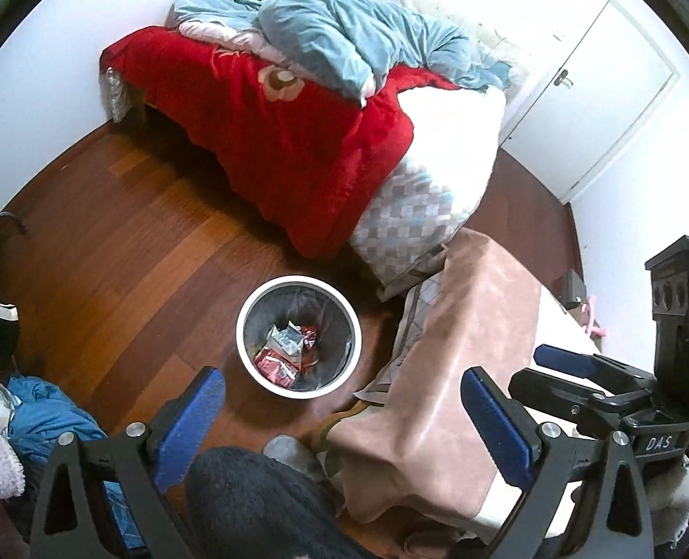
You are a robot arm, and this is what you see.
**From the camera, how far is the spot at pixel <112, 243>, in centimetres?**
The depth is 73.5 cm.

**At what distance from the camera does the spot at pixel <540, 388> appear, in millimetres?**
Looks like 110 mm.

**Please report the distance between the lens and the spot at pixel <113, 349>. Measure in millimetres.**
604 mm.

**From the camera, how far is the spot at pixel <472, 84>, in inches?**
About 46.9 in.

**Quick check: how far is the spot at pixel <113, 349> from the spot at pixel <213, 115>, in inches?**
Roughly 29.2 in in a straight line.

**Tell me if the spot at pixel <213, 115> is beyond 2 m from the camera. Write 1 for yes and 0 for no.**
0

